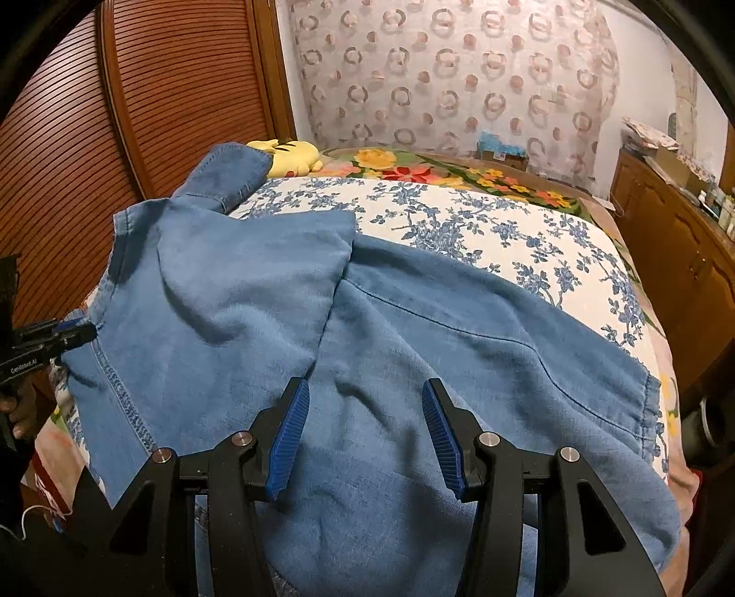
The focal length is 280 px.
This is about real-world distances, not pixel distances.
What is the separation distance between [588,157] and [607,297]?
1776 millimetres

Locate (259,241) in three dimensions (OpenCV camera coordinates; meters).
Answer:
(-0.090, -0.063, 0.230)

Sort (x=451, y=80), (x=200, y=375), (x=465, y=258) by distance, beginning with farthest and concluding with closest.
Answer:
(x=451, y=80), (x=465, y=258), (x=200, y=375)

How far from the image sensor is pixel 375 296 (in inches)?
8.00

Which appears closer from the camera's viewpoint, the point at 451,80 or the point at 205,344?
the point at 205,344

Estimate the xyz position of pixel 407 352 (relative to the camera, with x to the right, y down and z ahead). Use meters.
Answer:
(0.022, 0.019, 0.160)

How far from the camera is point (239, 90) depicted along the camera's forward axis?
2.649 feet

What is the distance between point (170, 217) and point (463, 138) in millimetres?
1797

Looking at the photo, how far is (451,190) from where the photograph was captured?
0.32 metres

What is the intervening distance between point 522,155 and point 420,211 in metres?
1.57

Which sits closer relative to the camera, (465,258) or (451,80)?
(465,258)

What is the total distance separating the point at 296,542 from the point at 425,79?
199.9cm

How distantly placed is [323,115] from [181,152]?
4.491 feet

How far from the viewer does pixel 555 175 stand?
138.0cm

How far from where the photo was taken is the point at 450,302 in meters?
0.19

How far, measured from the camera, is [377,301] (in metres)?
0.20

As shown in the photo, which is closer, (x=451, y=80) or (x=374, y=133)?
(x=451, y=80)

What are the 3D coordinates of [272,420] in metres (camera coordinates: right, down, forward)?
(-0.031, 0.034, 0.090)

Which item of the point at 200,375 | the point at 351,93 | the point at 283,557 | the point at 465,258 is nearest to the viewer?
the point at 283,557

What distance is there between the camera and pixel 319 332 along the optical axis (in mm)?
180

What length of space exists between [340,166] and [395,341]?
3.631 ft

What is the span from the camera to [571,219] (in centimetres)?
27.2

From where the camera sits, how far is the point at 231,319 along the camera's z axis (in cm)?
17.6
